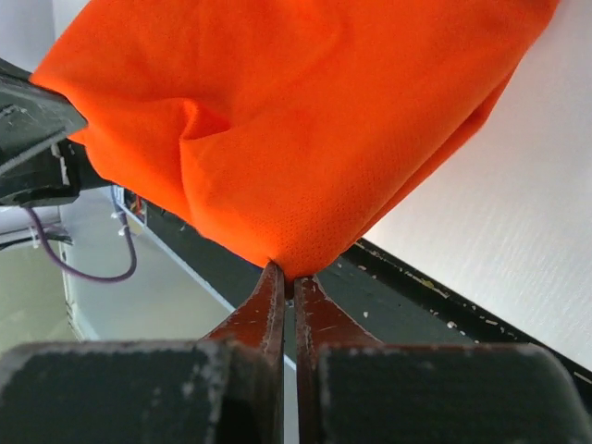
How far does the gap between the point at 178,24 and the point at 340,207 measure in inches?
5.27

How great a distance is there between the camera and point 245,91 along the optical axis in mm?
194

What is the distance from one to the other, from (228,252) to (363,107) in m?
0.250

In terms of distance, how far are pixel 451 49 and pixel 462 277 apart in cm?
12.4

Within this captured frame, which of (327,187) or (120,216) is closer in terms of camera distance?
(327,187)

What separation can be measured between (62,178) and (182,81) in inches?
10.62

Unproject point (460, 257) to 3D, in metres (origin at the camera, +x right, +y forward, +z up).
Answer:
(0.092, 0.222, -0.020)

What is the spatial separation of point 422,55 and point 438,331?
15.8cm

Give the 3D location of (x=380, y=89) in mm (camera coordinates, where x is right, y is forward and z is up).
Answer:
(34, 160, 53)

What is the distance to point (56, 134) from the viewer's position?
209 millimetres

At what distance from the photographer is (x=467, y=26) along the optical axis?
0.529 ft

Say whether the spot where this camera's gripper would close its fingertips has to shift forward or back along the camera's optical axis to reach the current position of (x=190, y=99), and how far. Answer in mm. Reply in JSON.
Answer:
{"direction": "forward", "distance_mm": 44}

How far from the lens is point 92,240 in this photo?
26.55 inches

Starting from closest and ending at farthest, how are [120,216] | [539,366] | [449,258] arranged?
[539,366]
[449,258]
[120,216]

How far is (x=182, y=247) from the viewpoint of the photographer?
43.8 cm

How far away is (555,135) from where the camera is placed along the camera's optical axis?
0.177 metres

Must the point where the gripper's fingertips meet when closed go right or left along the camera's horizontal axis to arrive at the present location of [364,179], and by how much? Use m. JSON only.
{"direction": "right", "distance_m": 0.026}

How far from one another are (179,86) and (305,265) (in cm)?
12.3

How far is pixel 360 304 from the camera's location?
10.97 inches

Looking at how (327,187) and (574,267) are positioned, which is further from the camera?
(574,267)

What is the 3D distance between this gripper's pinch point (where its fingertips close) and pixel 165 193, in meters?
0.085

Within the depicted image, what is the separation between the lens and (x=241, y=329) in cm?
8.3

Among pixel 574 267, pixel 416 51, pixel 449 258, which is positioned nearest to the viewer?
pixel 416 51

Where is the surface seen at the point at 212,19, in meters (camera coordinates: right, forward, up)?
(-0.042, 0.199, 0.101)

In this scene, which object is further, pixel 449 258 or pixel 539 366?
pixel 449 258

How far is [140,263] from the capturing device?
21.36 inches

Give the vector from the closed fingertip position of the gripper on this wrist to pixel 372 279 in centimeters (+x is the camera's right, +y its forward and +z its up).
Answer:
(5.3, 11.7, -2.1)
